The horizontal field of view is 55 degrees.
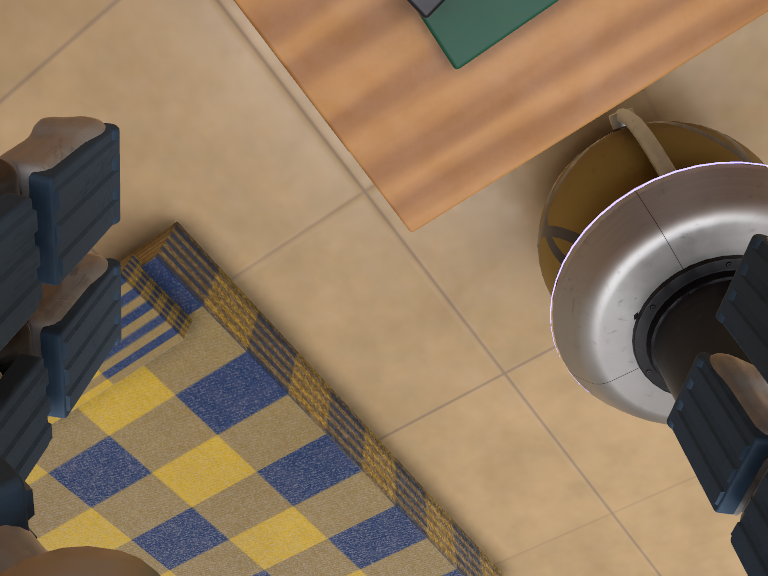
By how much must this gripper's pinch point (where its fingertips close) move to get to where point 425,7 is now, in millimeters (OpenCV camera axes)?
(8, -107, 131)

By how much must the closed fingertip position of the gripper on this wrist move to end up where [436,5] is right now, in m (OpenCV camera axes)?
(0.013, -0.108, 0.131)

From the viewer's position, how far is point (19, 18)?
1.079m

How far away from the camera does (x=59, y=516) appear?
1.419 m

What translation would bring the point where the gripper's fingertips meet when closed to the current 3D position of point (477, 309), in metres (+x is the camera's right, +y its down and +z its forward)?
(0.161, 0.039, 1.171)

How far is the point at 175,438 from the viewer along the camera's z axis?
4.310 feet

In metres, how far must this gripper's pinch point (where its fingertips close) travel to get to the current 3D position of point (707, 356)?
0.062

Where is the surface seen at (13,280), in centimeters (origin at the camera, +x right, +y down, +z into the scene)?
(-5.1, -0.1, 10.1)

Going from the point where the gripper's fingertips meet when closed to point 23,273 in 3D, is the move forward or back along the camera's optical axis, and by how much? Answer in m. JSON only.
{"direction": "back", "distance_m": 0.045}

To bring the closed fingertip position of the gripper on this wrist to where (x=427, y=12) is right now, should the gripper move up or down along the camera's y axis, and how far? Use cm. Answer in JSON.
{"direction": "up", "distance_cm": 10.5}

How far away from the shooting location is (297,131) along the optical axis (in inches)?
45.63

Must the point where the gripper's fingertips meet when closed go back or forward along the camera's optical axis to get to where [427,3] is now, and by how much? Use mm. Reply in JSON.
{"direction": "forward", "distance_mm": 130}

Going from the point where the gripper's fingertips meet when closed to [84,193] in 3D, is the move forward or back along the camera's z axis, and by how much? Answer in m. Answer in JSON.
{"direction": "back", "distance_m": 0.026}

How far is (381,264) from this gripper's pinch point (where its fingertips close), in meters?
1.129

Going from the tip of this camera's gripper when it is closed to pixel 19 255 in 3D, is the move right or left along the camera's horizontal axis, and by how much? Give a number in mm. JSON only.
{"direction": "left", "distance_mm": 59}

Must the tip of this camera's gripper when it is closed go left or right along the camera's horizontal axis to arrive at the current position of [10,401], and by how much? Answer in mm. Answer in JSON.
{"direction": "left", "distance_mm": 63}

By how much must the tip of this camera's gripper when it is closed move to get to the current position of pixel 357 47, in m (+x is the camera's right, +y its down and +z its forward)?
(-0.019, -0.102, 0.161)
